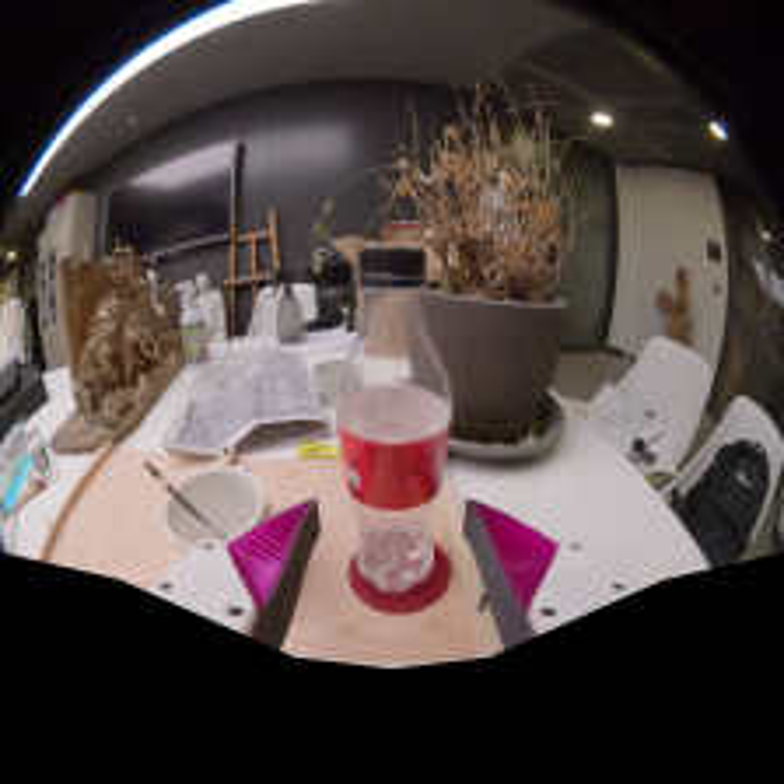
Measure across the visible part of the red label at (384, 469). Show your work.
True span ~ 5.0 cm
Edge pixels: (344, 469), (442, 469)
Span in the image = 442 - 344 = 98 px
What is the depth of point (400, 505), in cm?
15.3
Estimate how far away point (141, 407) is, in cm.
43.7
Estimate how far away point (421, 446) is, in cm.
13.9
